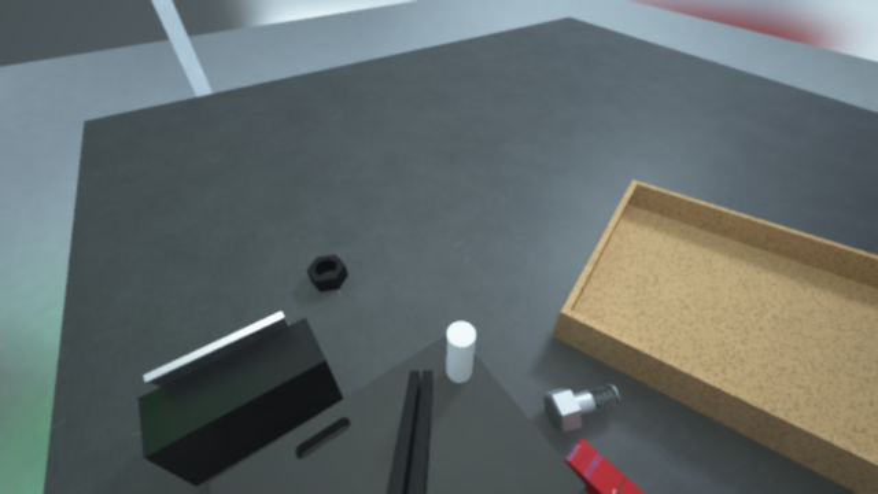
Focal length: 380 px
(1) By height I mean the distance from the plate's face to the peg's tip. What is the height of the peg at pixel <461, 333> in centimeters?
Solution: 5 centimetres
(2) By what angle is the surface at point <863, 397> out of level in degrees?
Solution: 0 deg
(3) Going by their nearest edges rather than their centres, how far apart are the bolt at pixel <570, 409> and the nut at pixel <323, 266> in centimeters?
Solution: 21 centimetres
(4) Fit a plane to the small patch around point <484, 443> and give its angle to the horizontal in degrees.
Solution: 0 deg
